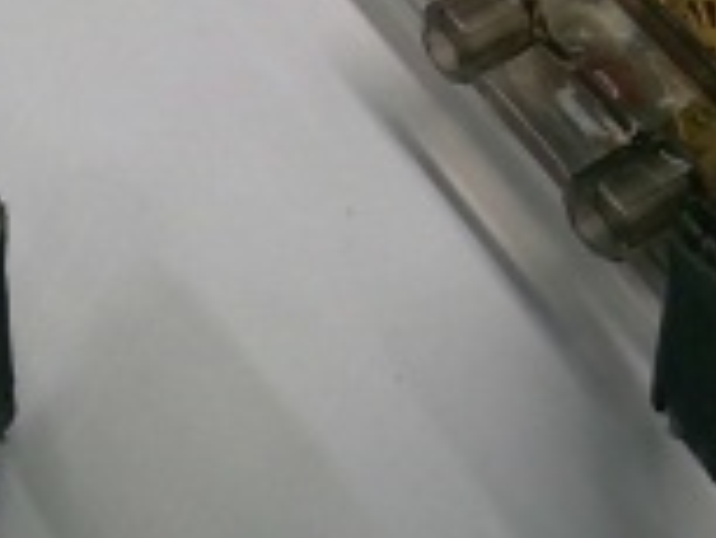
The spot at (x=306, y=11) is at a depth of 0.133m.
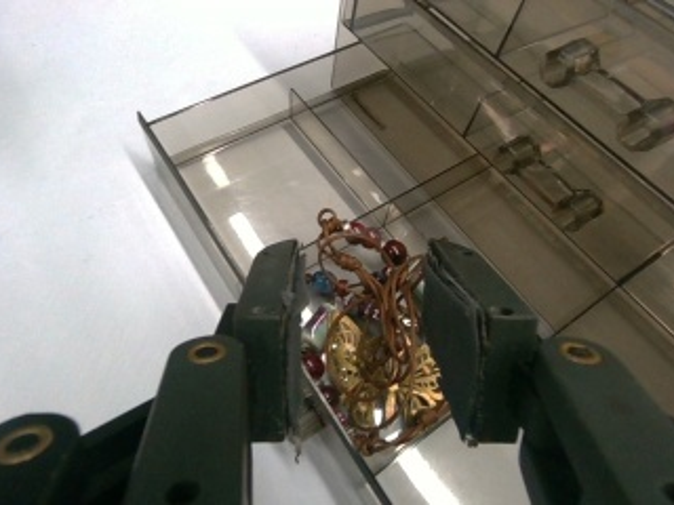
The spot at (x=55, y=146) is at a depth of 0.197m.
